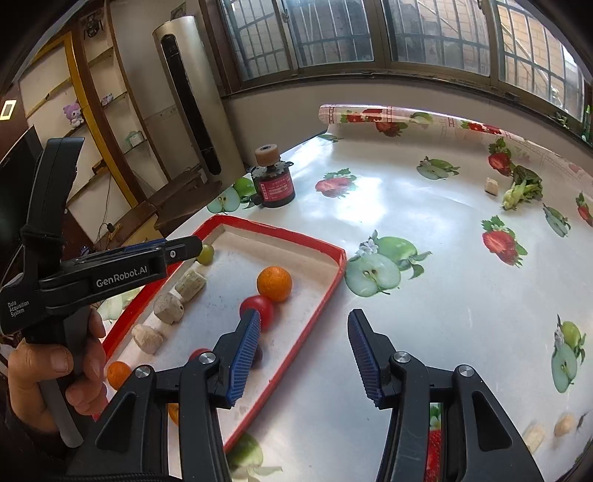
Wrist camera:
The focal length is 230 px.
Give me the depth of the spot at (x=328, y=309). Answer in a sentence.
Measured from the camera, the spot at (x=328, y=309) is 0.213 meters away.
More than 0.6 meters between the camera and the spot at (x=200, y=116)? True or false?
true
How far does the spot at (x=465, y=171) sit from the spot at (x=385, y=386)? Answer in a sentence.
The distance of the spot at (x=385, y=386) from the spot at (x=465, y=171) is about 0.432 meters.
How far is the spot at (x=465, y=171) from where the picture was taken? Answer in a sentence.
Seen from the camera, the spot at (x=465, y=171) lies at a depth of 0.329 meters.
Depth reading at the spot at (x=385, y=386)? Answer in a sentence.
The distance between the camera and the spot at (x=385, y=386) comes out to 0.068 meters.
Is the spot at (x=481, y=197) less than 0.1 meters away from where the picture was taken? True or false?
false
